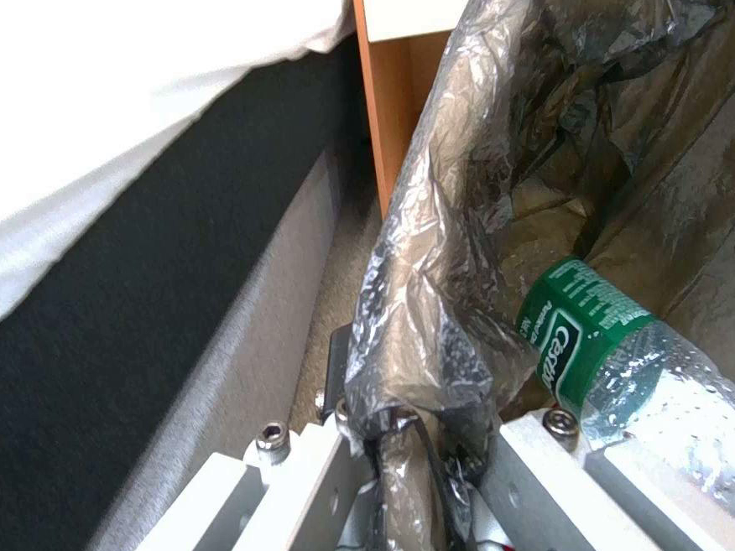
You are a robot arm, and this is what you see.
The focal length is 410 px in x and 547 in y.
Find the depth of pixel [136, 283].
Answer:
308 millimeters or so.
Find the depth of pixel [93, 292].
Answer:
275 millimeters or so.
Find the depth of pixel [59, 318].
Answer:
254 millimeters or so.
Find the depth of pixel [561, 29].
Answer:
139 millimeters or so.
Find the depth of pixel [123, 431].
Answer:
312 millimeters or so.
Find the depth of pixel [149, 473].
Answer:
334 millimeters or so.
